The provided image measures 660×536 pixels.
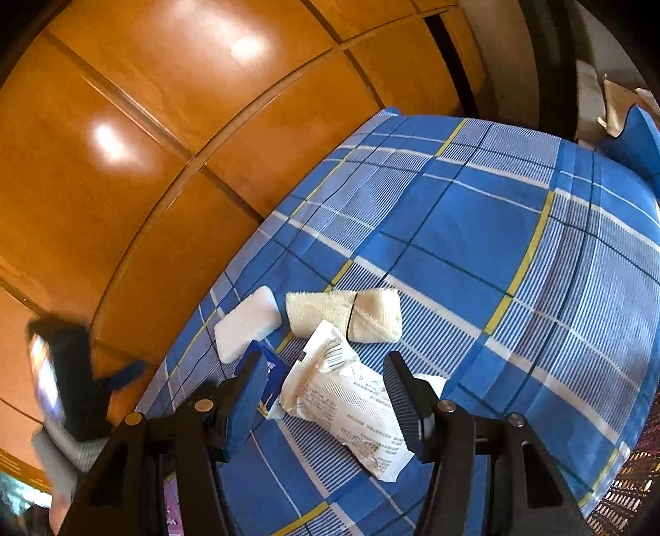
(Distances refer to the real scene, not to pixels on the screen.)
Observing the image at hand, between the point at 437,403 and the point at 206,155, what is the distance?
43.8 centimetres

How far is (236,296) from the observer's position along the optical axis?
360 mm

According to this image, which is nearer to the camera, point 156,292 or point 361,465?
point 361,465

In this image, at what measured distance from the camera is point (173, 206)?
350 mm

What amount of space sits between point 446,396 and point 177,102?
50.1cm

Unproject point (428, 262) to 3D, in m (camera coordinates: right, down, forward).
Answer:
(0.096, -0.023, 0.218)

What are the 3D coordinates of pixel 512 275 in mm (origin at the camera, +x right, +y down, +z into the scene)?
(152, -10, 164)

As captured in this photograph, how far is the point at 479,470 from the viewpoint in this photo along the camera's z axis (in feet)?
0.366

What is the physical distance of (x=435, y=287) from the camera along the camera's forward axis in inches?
7.98

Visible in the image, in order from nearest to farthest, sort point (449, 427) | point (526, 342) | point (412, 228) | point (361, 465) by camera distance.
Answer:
point (449, 427) < point (526, 342) < point (361, 465) < point (412, 228)

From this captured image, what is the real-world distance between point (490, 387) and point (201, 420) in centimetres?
17.3

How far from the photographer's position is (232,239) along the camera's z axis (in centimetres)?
43.8

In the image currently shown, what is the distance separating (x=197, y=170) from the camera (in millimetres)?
348

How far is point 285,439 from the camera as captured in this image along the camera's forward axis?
8.21 inches

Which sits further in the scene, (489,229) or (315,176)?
(315,176)

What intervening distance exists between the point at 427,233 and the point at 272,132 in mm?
331

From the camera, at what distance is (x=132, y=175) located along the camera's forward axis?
285mm
